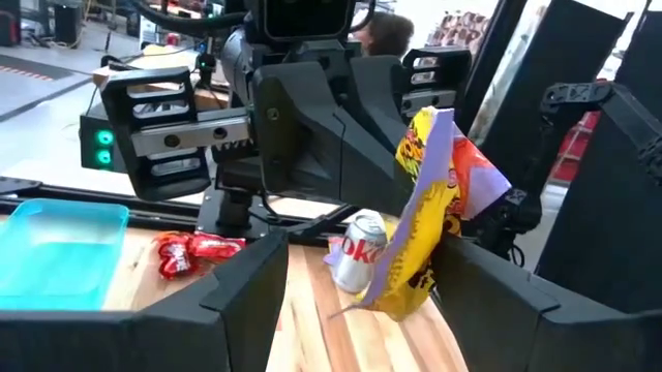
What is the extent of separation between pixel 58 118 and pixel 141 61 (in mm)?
1870

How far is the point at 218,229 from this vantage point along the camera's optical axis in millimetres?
589

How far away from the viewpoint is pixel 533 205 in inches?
28.71

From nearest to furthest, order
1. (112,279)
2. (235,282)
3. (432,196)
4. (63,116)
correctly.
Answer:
(235,282), (432,196), (112,279), (63,116)

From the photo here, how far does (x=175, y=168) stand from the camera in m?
0.16

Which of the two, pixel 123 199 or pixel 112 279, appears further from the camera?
pixel 123 199

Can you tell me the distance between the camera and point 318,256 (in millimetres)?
638

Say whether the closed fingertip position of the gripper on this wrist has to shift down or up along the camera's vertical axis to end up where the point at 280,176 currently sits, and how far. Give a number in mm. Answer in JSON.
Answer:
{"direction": "up", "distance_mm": 25}

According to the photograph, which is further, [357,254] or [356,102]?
[357,254]

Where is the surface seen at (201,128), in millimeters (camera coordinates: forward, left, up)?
(150, 59, 27)

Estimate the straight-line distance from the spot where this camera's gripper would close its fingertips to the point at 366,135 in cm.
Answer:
4.4

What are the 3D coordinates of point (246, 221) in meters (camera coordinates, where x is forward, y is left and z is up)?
(0.621, 0.160, -0.061)

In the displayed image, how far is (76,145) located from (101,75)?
1.61m

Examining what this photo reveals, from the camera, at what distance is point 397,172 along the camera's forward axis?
11.4 cm

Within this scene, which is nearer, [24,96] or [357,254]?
[357,254]

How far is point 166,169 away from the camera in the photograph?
0.525ft

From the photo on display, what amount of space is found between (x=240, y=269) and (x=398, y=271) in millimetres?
45

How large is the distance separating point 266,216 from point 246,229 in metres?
0.06

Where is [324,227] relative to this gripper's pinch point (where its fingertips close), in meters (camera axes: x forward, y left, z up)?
(0.549, 0.027, -0.057)

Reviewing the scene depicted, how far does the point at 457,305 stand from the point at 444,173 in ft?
0.12

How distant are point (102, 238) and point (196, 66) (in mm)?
1369

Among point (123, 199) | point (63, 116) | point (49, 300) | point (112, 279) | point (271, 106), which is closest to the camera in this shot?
point (271, 106)

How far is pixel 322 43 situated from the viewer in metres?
0.18

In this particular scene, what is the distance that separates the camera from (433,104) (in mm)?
198

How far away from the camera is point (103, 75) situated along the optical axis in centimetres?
136.8

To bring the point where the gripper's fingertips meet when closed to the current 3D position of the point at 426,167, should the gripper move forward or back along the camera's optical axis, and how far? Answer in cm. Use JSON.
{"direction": "back", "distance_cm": 2.3}

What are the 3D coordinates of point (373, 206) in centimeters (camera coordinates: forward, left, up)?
(12.3, -1.5, -0.6)
